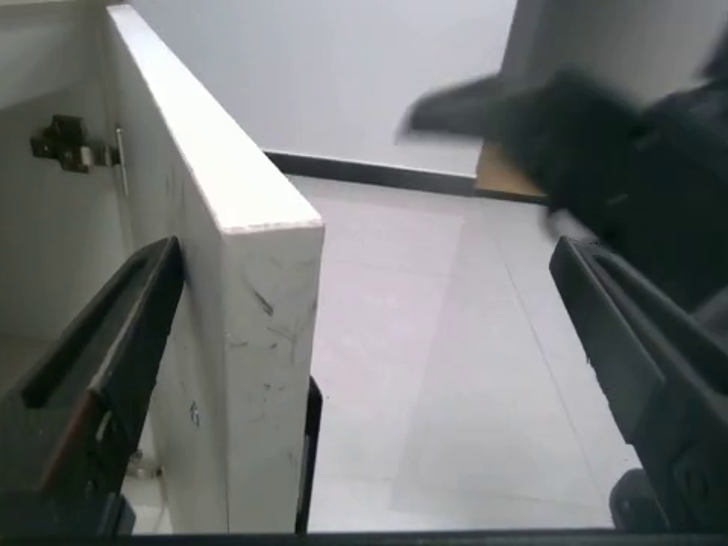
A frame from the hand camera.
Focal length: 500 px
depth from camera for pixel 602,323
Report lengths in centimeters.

10.1cm

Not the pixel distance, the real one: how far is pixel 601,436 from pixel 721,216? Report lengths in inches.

38.0in

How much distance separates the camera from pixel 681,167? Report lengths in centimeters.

16.1cm

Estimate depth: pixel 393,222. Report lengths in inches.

63.0in

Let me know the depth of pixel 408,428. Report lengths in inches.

35.4in

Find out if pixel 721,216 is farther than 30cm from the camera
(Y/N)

N

